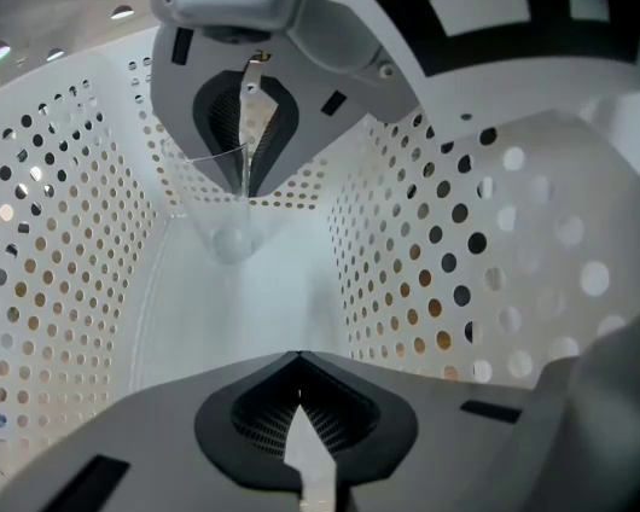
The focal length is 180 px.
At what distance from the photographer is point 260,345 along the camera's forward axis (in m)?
0.176

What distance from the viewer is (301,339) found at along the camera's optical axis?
19.0 cm

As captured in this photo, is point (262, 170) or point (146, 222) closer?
point (262, 170)

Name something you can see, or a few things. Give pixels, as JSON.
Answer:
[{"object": "clear plastic cup", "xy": [233, 239]}]

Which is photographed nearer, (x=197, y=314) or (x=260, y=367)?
(x=260, y=367)

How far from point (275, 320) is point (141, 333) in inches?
6.43

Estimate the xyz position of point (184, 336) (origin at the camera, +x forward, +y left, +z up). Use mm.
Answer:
(158, 149, -89)

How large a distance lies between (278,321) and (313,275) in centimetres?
7.0

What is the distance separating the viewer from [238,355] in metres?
0.166

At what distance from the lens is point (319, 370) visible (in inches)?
3.18

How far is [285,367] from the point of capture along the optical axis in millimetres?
86

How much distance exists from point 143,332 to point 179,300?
6.1cm

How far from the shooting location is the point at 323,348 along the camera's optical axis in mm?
190

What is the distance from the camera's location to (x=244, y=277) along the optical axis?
0.203m

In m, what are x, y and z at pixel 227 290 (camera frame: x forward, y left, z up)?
(0.192, 0.107, -0.040)

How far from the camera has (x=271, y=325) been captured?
0.619 ft

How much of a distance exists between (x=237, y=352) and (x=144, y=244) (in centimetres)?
17.8

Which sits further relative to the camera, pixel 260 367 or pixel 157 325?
pixel 157 325
